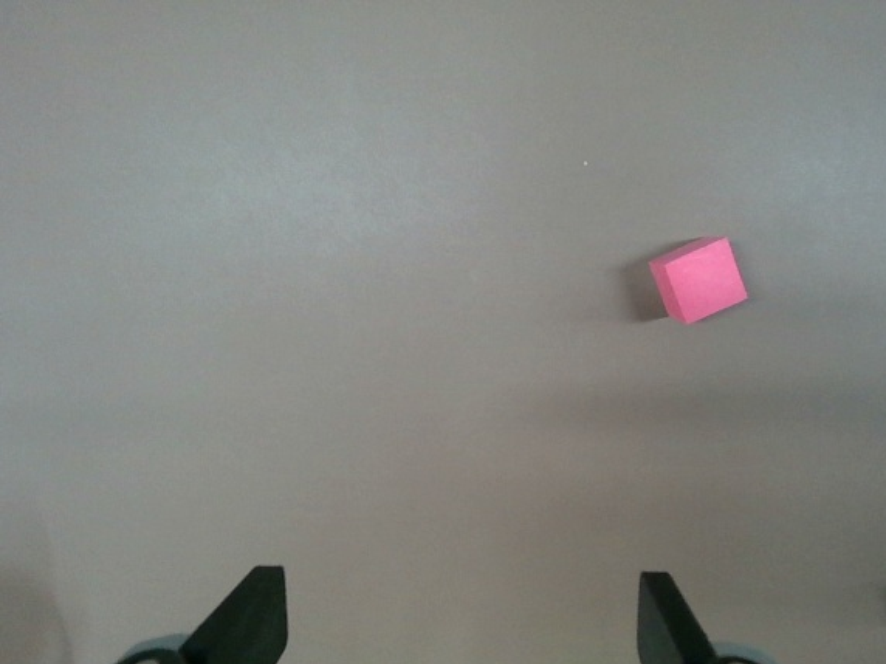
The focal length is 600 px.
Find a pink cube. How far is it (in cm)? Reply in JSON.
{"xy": [697, 277], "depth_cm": 53.4}
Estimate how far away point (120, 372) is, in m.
0.622
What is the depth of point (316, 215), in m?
0.584
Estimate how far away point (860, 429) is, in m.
0.625
